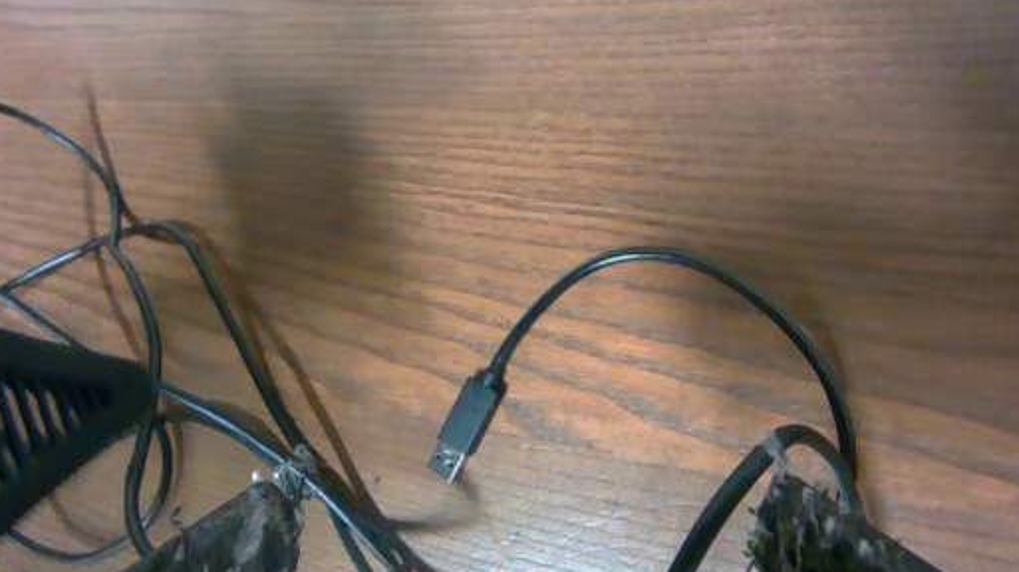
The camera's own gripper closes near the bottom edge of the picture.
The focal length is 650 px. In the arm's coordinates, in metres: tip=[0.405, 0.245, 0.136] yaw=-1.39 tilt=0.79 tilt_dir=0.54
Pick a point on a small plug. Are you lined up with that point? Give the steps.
Small plug: at (483, 390)
Going straight down, the gripper lands at: (650, 530)
Gap right in the image: about -0.059 m
Gap up in the image: about 0.050 m
Image right, in the arm's axes = (cos(yaw), sin(yaw)) = (cos(-1.39), sin(-1.39)) = (0.180, -0.984)
Image up, in the arm's axes = (-sin(yaw), cos(yaw)) = (0.984, 0.180)
Move = gap right * image right + gap up * image up = -0.059 * (0.180, -0.984) + 0.050 * (0.984, 0.180) = (0.039, 0.067) m
Goal = tip + move = (0.405, 0.245) + (0.039, 0.067) = (0.444, 0.312) m
Length of the move = sqrt(0.039^2 + 0.067^2) = 0.078 m
Lined up (within 0.02 m)? 0.078 >= 0.02, so no
